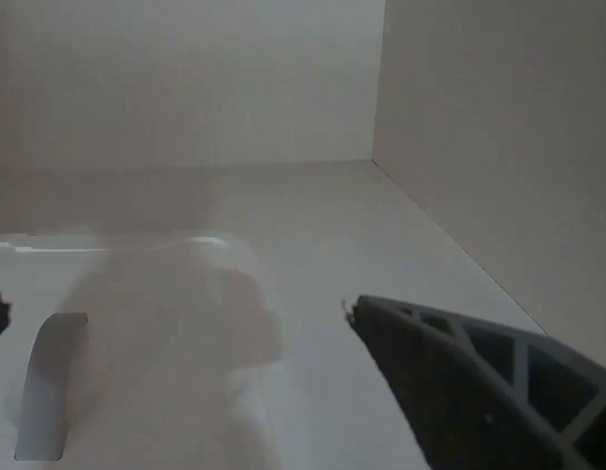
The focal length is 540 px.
So how far is the spot at (385, 5) from the spot at (420, 469)?
A: 1073mm
B: 551mm
Answer:
B
What distance separates the spot at (110, 441) from the camera?
A: 156mm
B: 300mm
Answer:
B
What's the range from the camera to the spot at (151, 249)?
A: 490mm
B: 330mm
C: 222mm
D: 149mm
Answer:
A
Work out which of the spot at (458, 469) and the spot at (347, 163) is closer to the camera.
A: the spot at (347, 163)
B: the spot at (458, 469)
Answer:
B
